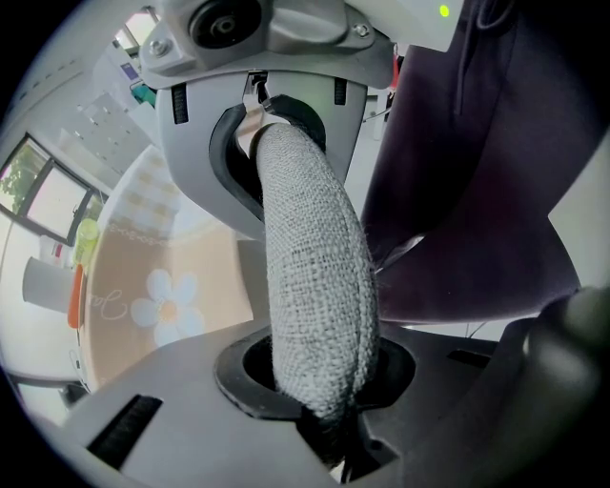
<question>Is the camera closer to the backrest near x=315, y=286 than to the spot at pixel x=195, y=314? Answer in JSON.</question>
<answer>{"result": true}</answer>
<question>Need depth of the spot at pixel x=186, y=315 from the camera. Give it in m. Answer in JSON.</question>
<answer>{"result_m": 0.222}</answer>
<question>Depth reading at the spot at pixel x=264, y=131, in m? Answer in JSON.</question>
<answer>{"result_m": 0.070}</answer>
